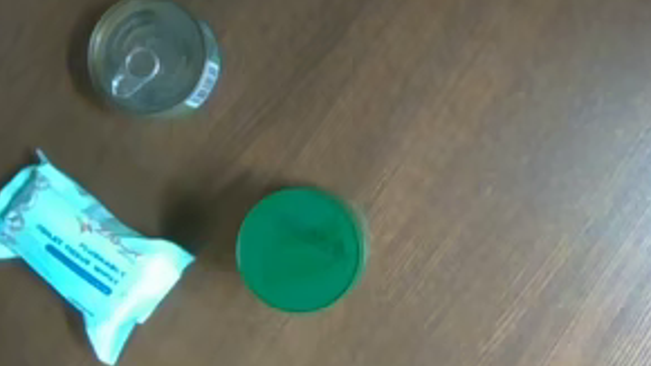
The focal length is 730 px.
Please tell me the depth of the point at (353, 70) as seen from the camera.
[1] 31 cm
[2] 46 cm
[2]
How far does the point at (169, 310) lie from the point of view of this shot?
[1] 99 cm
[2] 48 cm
[2]
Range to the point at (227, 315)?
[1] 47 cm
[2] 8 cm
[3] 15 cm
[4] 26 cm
[1]
